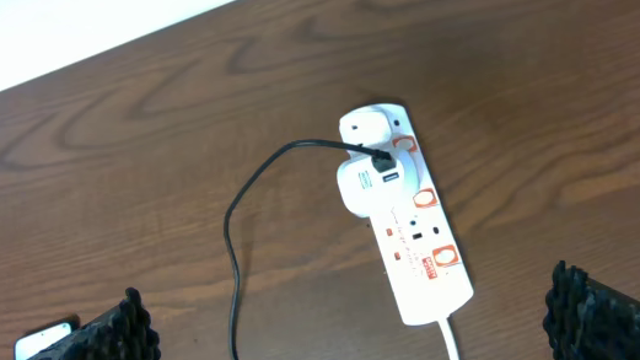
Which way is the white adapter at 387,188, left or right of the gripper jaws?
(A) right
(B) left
(A)
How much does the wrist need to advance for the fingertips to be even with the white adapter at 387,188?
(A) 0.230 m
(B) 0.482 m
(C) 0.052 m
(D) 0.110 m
(A)
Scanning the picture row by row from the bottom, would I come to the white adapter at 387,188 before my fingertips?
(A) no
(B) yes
(A)
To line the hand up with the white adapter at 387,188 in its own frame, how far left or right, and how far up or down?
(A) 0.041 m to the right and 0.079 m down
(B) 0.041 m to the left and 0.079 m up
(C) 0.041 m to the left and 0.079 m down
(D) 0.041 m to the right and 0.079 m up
(A)
